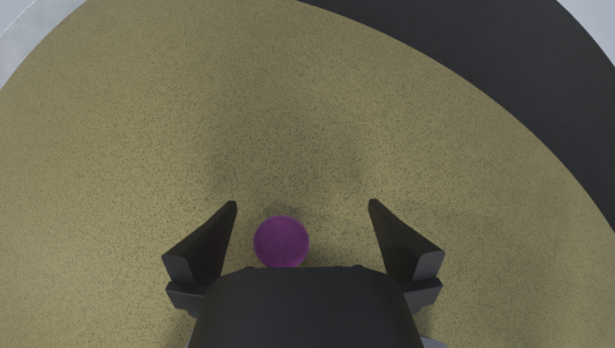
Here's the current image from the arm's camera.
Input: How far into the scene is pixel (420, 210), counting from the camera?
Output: About 177mm.
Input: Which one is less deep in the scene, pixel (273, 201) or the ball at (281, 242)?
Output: The ball at (281, 242).
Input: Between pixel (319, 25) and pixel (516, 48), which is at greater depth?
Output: Pixel (516, 48).
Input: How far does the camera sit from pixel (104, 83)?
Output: About 209mm.
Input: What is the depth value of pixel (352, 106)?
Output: About 210mm.
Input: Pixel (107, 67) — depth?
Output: About 221mm.
